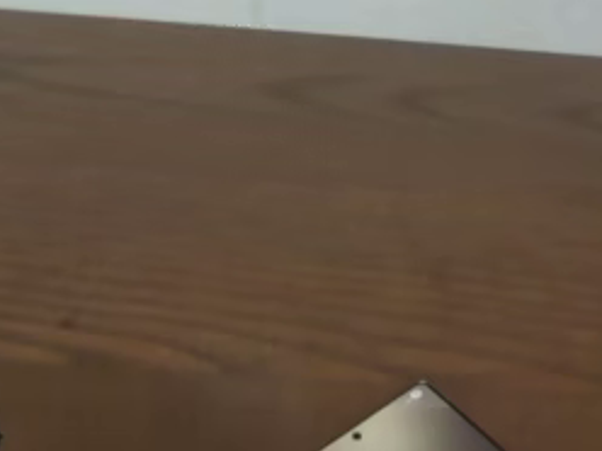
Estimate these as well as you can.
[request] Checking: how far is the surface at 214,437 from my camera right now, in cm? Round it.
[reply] It's 30 cm away.
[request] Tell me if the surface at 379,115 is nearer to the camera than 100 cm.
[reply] yep
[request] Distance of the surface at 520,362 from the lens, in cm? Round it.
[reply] It's about 34 cm away.
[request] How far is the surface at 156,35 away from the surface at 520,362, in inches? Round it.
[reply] Around 15 in, point to point.
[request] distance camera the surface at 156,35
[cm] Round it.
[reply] I'd estimate 59 cm.
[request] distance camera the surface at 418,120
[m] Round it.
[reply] Close to 0.51 m.
